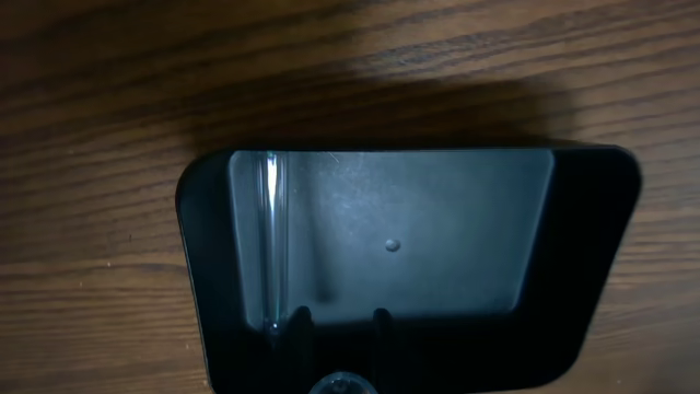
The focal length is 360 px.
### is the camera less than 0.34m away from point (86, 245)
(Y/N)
Y

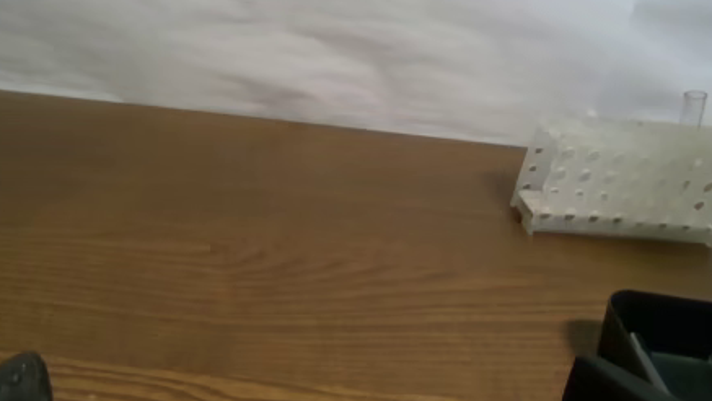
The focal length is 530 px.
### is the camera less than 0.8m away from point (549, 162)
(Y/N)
Y

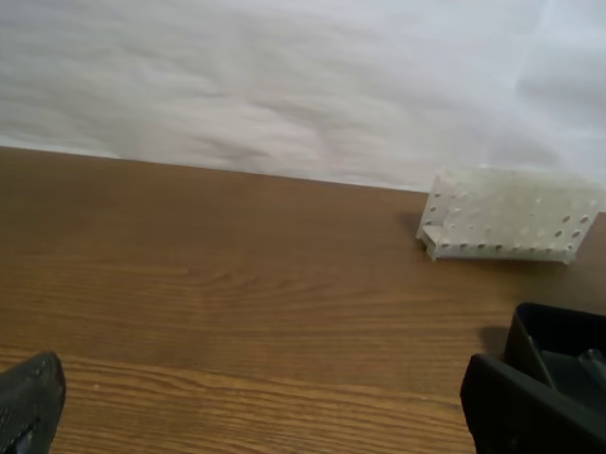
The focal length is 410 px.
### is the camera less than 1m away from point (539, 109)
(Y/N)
Y

